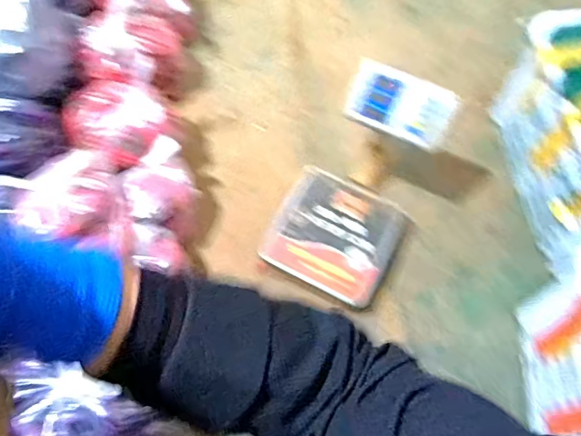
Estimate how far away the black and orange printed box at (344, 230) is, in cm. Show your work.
Edges: (278, 209), (390, 267)
Physical size ~ 33.7 cm
Apparent size = sqrt((390 - 278)**2 + (267 - 209)**2) = 126 px
Focal length ~ 500 px
Distance = focal length * physical size / apparent size = 500 * 33.7 / 126 = 133.7 cm
